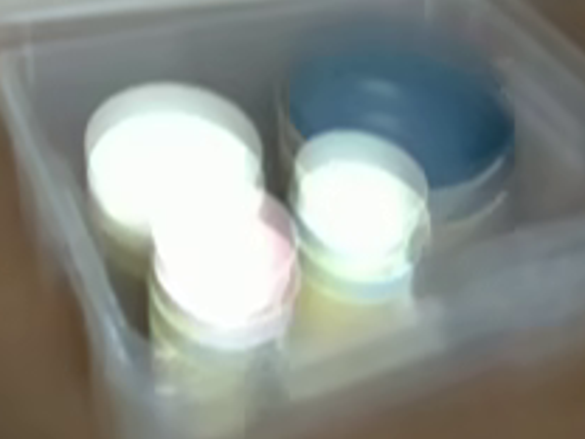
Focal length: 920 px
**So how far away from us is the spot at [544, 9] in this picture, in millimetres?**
About 997 mm

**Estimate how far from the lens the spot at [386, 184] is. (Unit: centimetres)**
About 56.3 cm

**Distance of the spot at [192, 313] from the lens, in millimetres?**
About 460 mm

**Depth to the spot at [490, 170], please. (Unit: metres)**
About 0.648 m

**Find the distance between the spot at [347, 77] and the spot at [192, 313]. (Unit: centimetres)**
About 28.4 cm

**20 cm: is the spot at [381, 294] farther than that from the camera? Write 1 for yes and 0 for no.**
1

